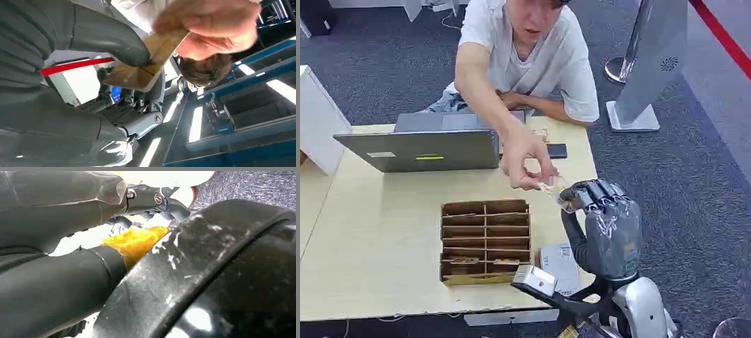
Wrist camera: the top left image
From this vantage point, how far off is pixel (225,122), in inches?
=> About 77.1 inches.
